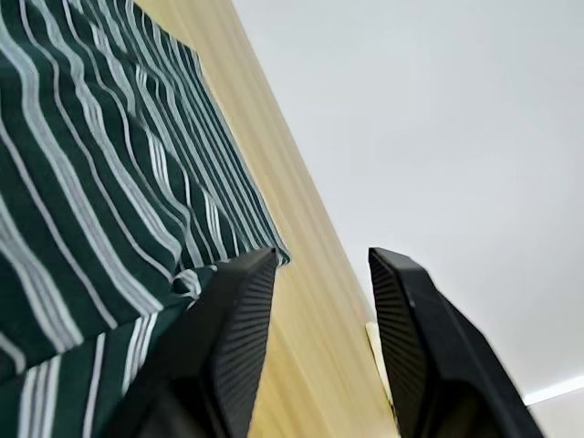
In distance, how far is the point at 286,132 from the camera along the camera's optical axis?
614 mm

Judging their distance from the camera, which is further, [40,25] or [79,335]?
[40,25]

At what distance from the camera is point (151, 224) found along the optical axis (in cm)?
15.9

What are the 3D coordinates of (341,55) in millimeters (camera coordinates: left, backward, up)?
(-97, -580, 376)

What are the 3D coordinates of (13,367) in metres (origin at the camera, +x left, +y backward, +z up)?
(0.092, -0.088, -0.043)

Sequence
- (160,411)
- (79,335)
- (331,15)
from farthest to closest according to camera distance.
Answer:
(331,15) → (79,335) → (160,411)

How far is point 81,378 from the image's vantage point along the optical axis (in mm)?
103

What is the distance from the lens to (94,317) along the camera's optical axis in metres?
0.12

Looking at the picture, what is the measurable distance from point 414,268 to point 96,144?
171mm

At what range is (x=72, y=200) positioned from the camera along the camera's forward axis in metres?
0.13

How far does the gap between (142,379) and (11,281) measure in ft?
0.28

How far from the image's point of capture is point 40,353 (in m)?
0.10

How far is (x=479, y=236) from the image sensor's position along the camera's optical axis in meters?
0.60

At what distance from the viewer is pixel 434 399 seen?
0.179 ft

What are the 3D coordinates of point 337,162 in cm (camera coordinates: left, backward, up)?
(-9.5, -62.9, 16.4)

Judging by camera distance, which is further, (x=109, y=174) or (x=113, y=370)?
(x=109, y=174)

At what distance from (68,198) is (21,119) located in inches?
1.53

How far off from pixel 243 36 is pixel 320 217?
41.6cm

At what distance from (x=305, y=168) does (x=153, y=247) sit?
0.52 meters

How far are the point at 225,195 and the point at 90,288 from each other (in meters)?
0.18

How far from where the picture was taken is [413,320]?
62 mm

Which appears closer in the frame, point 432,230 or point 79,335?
point 79,335

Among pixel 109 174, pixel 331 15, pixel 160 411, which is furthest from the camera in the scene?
pixel 331 15
